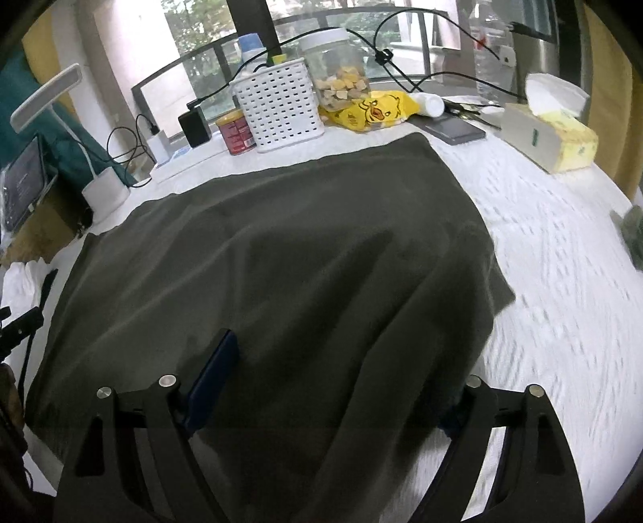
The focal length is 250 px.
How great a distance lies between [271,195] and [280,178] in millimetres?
21

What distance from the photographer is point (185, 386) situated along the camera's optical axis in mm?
70

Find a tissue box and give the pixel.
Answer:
(551, 137)

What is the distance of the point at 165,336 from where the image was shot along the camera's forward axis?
13.7 cm

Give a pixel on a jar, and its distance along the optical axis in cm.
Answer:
(338, 77), 24.6 cm

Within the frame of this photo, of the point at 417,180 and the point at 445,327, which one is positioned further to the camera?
the point at 417,180

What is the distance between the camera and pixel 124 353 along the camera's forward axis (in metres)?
0.13

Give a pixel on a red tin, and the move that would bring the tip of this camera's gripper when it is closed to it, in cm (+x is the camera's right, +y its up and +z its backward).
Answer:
(237, 133), offset (-11.8, 22.5, -18.3)

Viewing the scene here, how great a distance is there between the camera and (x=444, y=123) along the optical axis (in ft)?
0.80

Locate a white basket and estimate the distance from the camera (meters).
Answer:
(277,105), 0.262 meters

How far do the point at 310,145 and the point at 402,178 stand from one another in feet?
0.50

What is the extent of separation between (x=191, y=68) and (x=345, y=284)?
6.615 feet

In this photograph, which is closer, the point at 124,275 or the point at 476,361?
the point at 476,361

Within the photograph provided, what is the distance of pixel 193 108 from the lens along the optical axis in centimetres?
31.7

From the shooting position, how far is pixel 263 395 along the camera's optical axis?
0.10m

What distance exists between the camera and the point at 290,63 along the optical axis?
221mm

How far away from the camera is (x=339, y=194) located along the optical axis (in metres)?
0.18

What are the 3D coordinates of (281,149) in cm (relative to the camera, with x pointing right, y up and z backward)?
(-4.9, 15.1, -30.4)

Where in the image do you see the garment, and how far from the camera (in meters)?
[281, 241], 0.161 meters

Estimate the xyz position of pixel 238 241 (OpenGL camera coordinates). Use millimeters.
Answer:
(-57, 15, -170)

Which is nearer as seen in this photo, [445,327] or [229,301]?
[445,327]

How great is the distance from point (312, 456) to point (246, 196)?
0.20 metres
